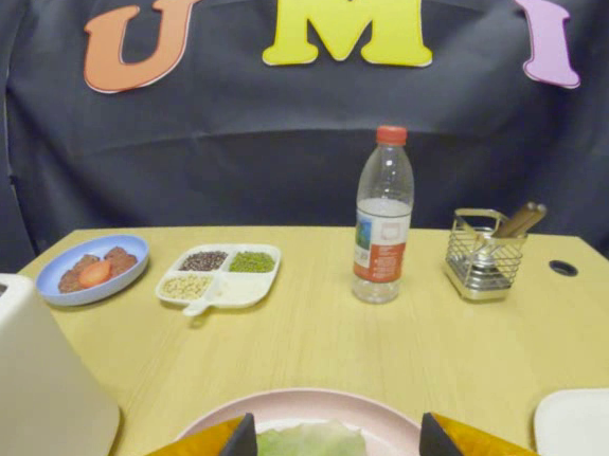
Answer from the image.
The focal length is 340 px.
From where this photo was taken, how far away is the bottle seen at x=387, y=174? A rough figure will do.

34 cm

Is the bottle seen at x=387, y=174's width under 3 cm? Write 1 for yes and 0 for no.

0

